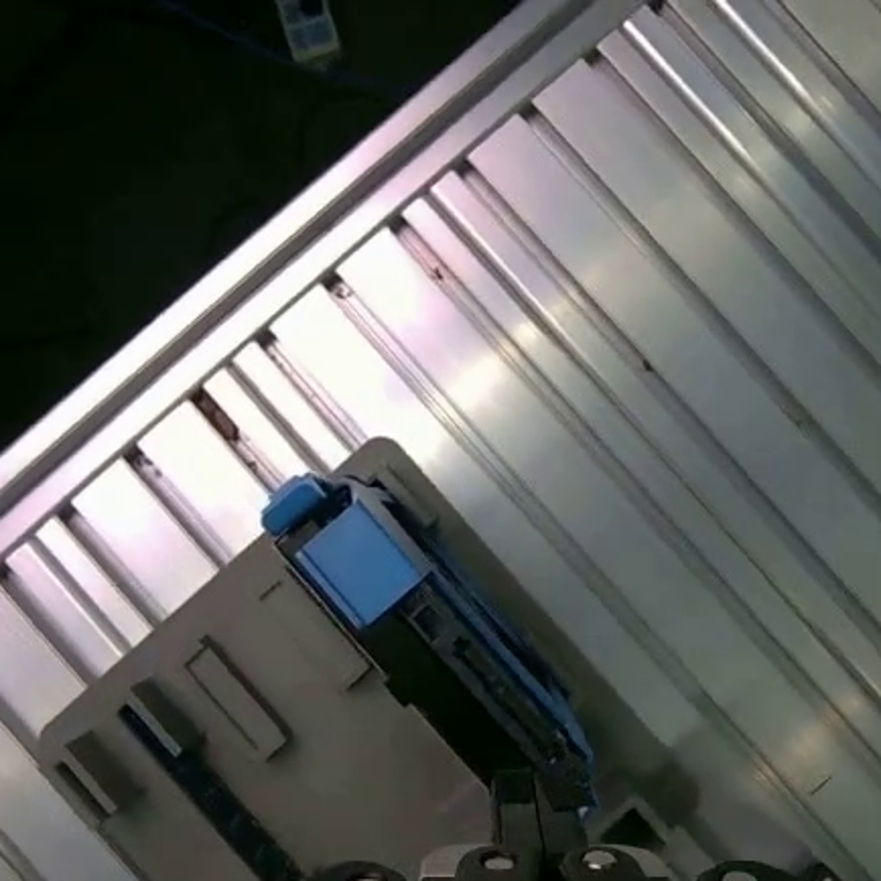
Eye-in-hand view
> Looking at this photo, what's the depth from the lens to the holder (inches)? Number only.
13.6
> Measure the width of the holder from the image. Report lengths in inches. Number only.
0.9
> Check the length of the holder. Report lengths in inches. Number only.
2.2
